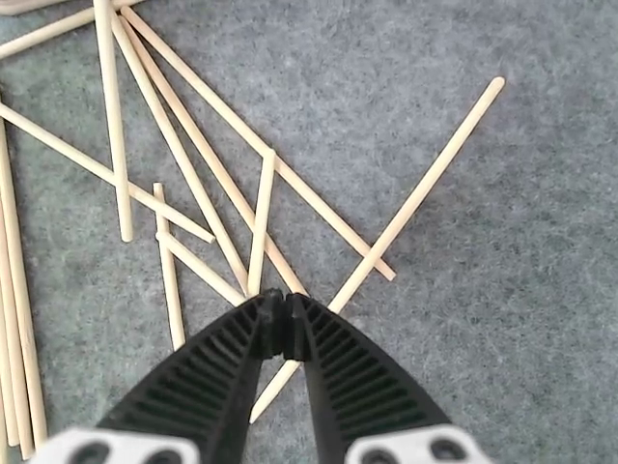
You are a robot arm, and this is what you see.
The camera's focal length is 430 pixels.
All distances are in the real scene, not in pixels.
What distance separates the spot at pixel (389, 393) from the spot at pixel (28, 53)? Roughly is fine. ~26 centimetres
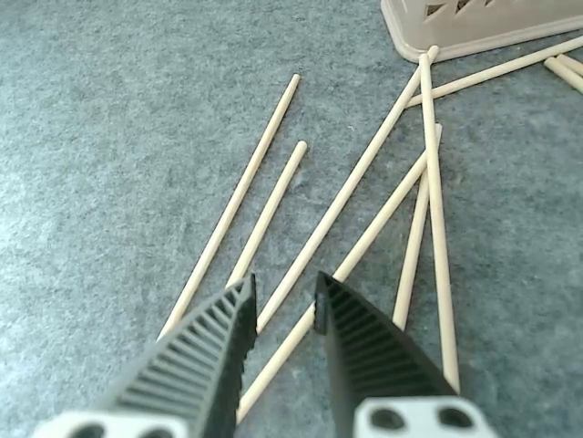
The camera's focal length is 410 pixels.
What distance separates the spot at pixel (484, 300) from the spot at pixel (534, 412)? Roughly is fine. ~5 centimetres
